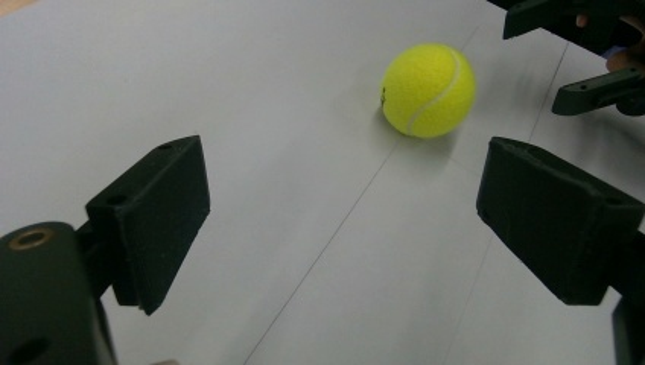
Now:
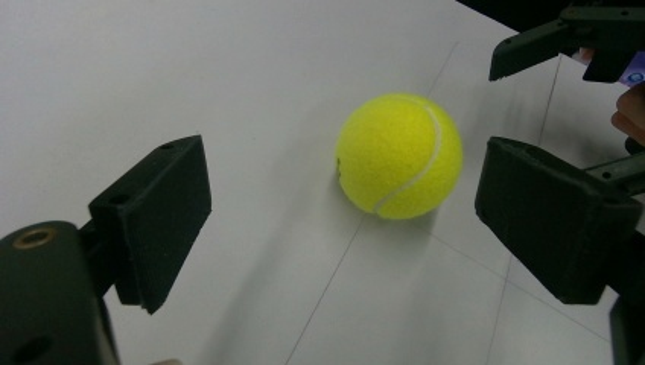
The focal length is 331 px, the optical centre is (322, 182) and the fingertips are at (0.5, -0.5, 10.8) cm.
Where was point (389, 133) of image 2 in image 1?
[422, 63]
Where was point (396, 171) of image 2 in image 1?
[426, 89]
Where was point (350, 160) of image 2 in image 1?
[394, 85]
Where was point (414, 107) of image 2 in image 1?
[441, 48]
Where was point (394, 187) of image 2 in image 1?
[424, 102]
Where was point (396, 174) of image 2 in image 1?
[426, 91]
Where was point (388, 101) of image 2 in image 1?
[422, 45]
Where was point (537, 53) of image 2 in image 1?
[542, 19]
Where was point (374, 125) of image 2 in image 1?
[412, 59]
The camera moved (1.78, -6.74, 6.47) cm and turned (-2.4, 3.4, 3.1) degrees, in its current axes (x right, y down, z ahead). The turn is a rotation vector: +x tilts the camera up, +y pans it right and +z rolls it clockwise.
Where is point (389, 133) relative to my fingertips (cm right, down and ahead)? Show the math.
Match in image 1: (422, 63)
Lens distortion: small
Corrected for the turn = (422, 63) rotated by (2.4, -3.4, -3.1) degrees = (395, 44)
Shift in y = 44 - 133 = -89 px
Pixels from centre = 44 - 182 = -138 px
Depth = (focal length × move down - pixels from centre × move ahead) / shift = (331 × (-6.74) - (-138) × 6.47) / (-89) = (-2230.94 - (-892.86)) / (-89) = -1338.08 / (-89) = 15.0 cm
Right of the camera = (x - centre x) × depth / focal length = (389 - 322) × 15.0 / 331 = 3.0 cm
Down from the camera = (y - centre y) × depth / focal length = (133 - 182) × 15.0 / 331 = -2.2 cm
Offset = (right, down, depth) - fingertips = (3.0, -2.2, 15.0) - (0.5, -0.5, 10.8) = (2.5, -1.7, 4.2) cm
Is that point where the fingertips would close? no
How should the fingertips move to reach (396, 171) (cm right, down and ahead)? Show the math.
Match in image 1: (426, 89)
Lens distortion: small
Corrected for the turn = (426, 89) rotated by (2.4, -3.4, -3.1) degrees = (400, 71)
Shift in y = 71 - 171 = -100 px
Pixels from centre = 71 - 182 = -111 px
Depth = (focal length × move down - pixels from centre × move ahead) / shift = (331 × (-6.74) - (-111) × 6.47) / (-100) = (-2230.94 - (-718.17)) / (-100) = -1512.77 / (-100) = 15.1 cm
Right of the camera = (x - centre x) × depth / focal length = (396 - 322) × 15.1 / 331 = 3.4 cm
Down from the camera = (y - centre y) × depth / focal length = (171 - 182) × 15.1 / 331 = -0.5 cm
Offset = (right, down, depth) - fingertips = (3.4, -0.5, 15.1) - (0.5, -0.5, 10.8) = (2.9, 0.0, 4.3) cm
Is that point where the fingertips would close? no
